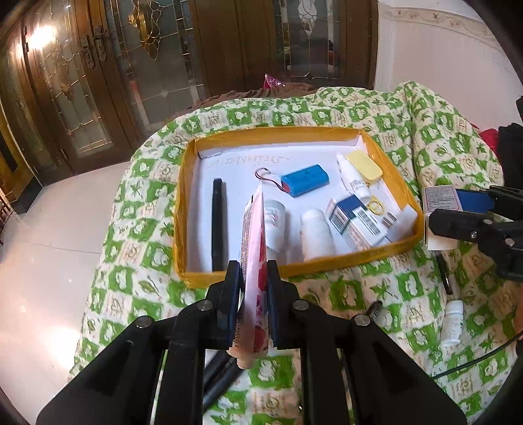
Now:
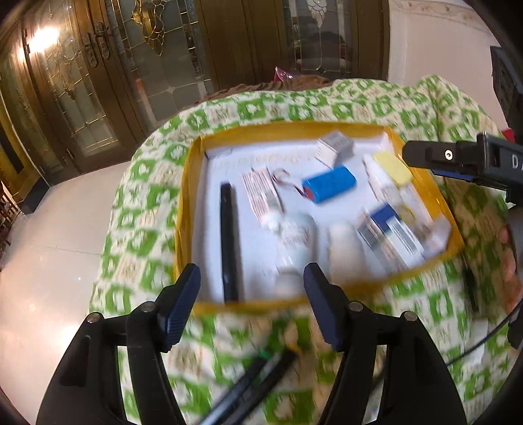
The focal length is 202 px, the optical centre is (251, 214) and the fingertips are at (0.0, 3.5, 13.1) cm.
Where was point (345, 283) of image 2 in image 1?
[313, 259]
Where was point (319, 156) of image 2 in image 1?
[297, 156]
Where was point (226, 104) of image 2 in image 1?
[217, 111]
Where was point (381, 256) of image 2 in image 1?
[348, 238]
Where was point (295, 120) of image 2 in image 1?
[277, 125]
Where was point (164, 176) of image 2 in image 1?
[162, 173]
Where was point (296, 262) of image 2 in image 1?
[271, 240]
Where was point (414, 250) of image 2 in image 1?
[378, 234]
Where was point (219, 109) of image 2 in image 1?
[211, 115]
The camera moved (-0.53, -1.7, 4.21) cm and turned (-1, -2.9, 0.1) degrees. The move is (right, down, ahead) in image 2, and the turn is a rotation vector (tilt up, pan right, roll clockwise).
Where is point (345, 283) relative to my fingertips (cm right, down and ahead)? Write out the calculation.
Match in image 1: (313, 259)
Lens distortion: too large to triangulate
Depth by eye ≈ 14.5 cm
Right of the camera ≈ 7.6 cm
Down from the camera ≈ 5.6 cm
Offset = (right, down, depth) − fingertips = (7.6, 5.6, 14.5) − (0.0, 3.5, 13.1) = (7.6, 2.1, 1.4) cm
Would the fingertips close on that exact spot? no
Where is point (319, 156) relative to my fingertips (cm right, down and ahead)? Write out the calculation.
Match in image 1: (297, 156)
Lens distortion: too large to triangulate
Depth by eye ≈ 26.0 cm
Right of the camera ≈ 9.5 cm
Down from the camera ≈ -8.1 cm
Offset = (right, down, depth) − fingertips = (9.5, -8.1, 26.0) − (0.0, 3.5, 13.1) = (9.5, -11.6, 12.9) cm
Would the fingertips close on that exact spot? no
